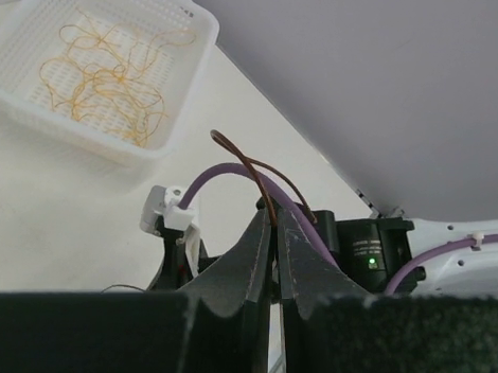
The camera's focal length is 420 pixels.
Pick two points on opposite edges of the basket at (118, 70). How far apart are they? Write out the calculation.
Actual span ≈ 27.1 cm
Endpoints: (18, 4), (184, 114)
Span in the image = √((184 - 18)² + (114 - 4)²) = 199 px
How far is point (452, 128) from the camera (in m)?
0.76
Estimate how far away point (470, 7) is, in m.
0.65
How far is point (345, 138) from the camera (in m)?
0.90
